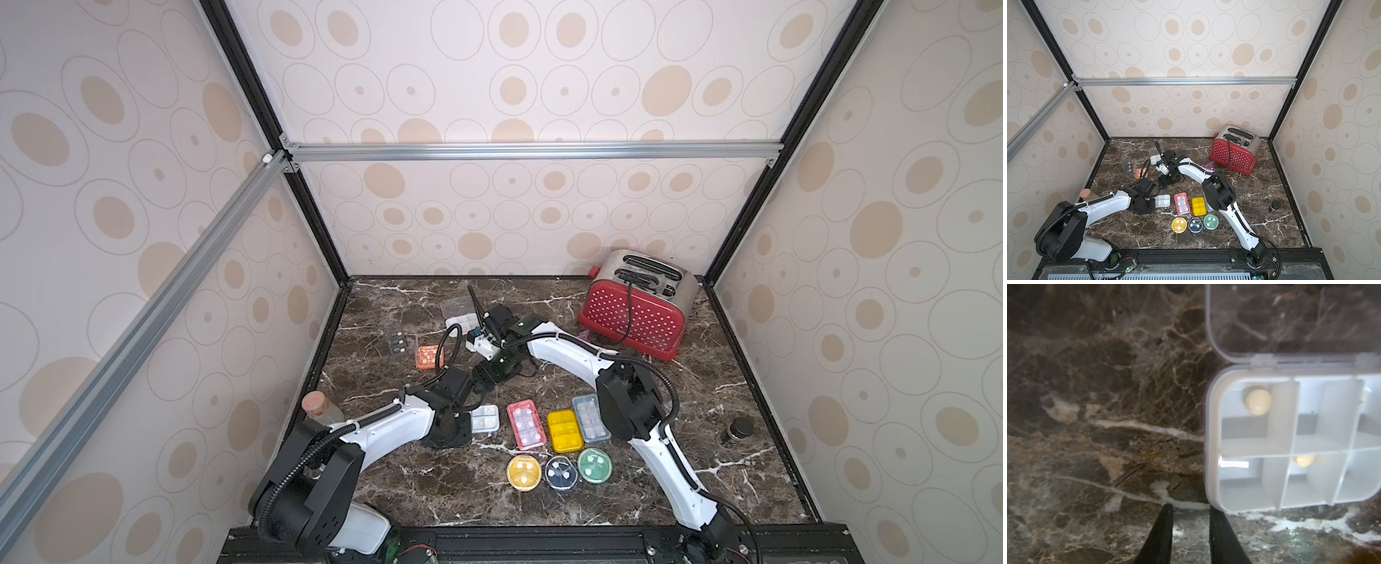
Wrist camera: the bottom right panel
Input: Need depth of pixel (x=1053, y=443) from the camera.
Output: 78mm
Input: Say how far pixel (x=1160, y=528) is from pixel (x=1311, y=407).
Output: 97mm
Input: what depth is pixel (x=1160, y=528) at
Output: 73mm
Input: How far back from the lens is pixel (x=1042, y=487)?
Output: 84mm
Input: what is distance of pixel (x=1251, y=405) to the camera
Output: 81mm
